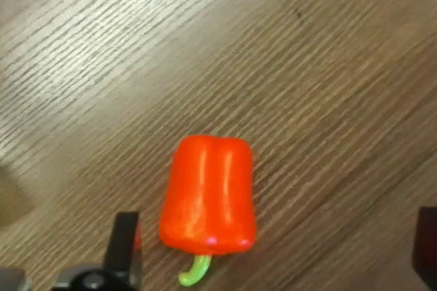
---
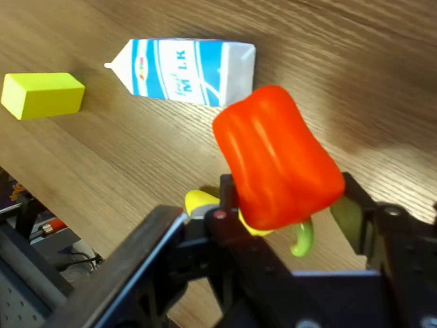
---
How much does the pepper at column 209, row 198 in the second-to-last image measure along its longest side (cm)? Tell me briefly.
Estimated 6.7 cm.
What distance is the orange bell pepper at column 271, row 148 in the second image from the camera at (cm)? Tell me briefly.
Looks like 14.5 cm.
